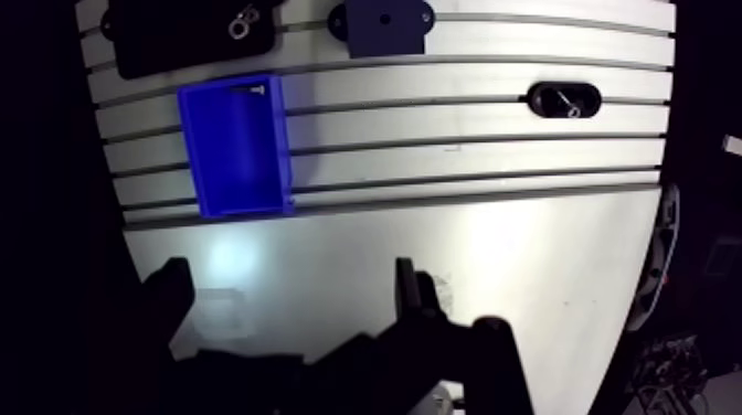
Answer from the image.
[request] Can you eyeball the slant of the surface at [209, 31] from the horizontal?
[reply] 2°
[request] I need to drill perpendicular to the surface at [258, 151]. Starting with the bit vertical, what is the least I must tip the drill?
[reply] 4°
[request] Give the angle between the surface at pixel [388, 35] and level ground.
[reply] 2°
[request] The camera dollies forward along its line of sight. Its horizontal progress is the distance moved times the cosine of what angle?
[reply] 67°
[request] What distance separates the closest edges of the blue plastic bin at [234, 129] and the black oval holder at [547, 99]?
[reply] 0.28 m
